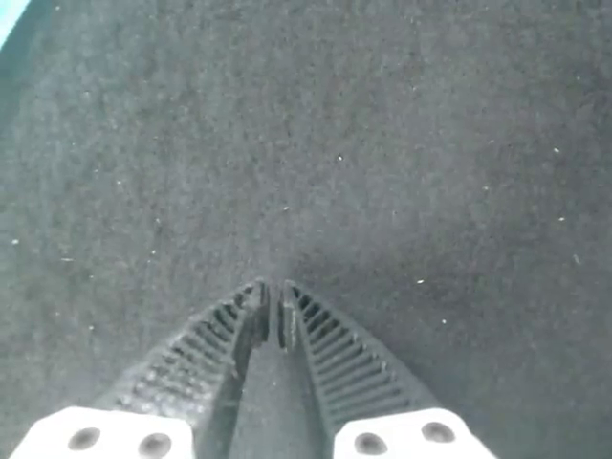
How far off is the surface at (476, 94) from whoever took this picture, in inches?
Around 5.5 inches.
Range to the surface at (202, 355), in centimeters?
Around 9.7 centimeters.
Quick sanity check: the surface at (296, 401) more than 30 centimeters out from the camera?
Nope.
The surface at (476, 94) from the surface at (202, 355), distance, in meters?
Around 0.115 meters.
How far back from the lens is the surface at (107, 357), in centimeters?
Around 13.6 centimeters.
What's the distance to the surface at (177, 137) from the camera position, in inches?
Around 5.7 inches.
